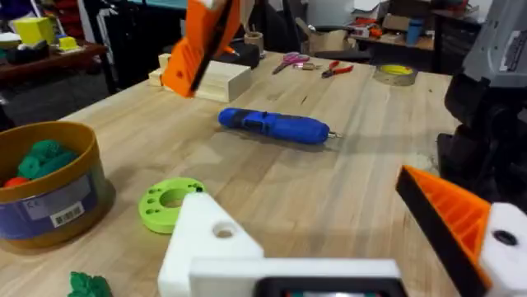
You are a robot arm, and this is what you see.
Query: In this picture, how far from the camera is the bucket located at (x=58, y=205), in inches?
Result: approximately 12.4 in
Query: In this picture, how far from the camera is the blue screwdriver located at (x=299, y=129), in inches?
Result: approximately 20.1 in
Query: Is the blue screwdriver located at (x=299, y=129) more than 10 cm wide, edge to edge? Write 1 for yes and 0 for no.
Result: 0
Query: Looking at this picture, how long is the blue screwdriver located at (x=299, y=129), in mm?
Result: approximately 229 mm
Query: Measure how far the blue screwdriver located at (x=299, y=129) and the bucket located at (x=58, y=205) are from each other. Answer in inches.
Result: approximately 13.9 in
